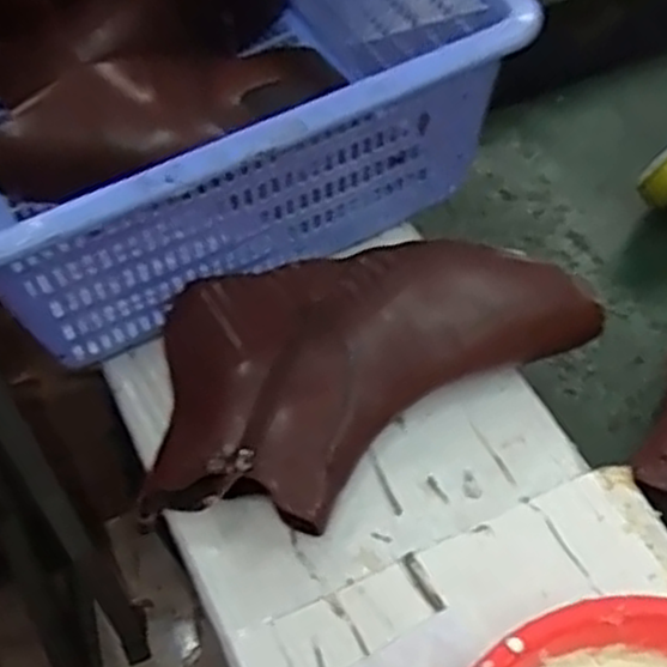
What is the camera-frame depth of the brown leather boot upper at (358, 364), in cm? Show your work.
Opposite edges: (170, 414), (602, 329)
Real size across the line of sight ~ 25.9 cm
Apparent size = sqrt((602 - 170)**2 + (414 - 329)**2) = 440 px
Focal length ~ 940 px
Depth = focal length * real size / apparent size = 940 * 25.9 / 440 = 55.3 cm
